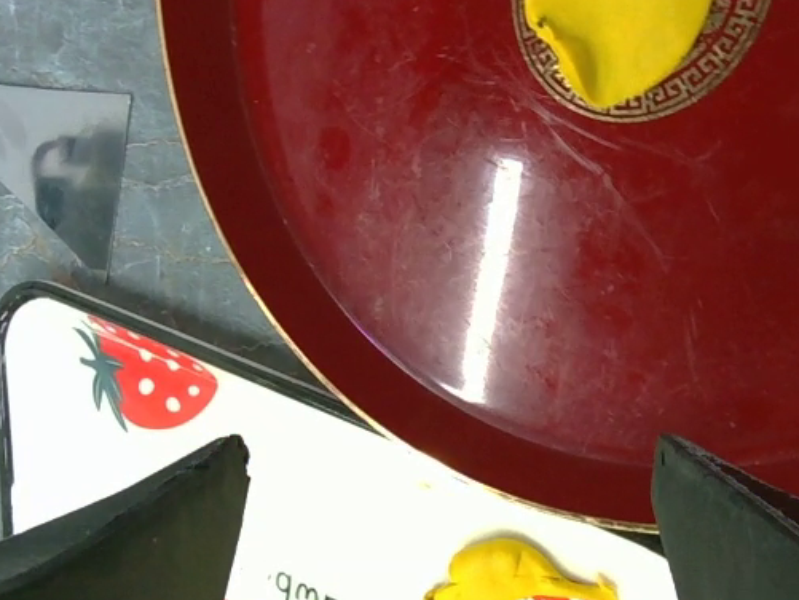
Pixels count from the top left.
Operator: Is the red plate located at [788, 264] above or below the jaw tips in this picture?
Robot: above
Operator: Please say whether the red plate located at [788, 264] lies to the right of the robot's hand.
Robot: yep
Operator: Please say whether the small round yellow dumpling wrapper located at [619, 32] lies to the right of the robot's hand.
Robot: yep
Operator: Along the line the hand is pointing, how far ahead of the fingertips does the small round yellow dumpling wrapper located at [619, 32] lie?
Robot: about 109mm
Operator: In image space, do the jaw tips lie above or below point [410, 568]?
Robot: above
